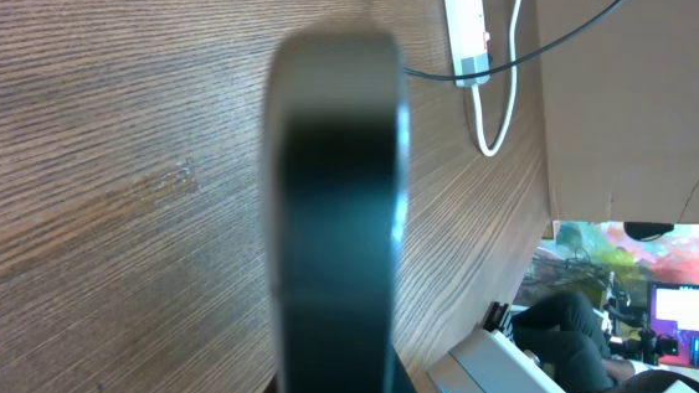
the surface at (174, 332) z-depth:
18.7cm.
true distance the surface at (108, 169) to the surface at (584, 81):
76.6cm.
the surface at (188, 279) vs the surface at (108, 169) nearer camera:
The surface at (108, 169).
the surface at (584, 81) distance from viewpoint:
70.4cm.
